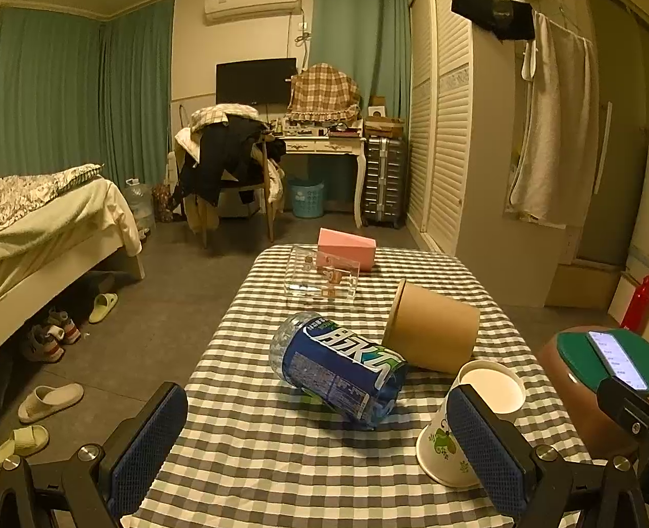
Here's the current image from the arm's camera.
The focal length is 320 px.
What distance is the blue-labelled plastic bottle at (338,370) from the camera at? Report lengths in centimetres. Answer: 23.0
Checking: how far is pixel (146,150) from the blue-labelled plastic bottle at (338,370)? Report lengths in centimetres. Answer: 348.7
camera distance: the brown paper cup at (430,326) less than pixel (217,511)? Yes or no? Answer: no
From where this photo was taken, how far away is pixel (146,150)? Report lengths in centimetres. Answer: 284.1
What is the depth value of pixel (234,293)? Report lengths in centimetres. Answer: 147.3
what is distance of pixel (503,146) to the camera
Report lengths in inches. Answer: 44.2
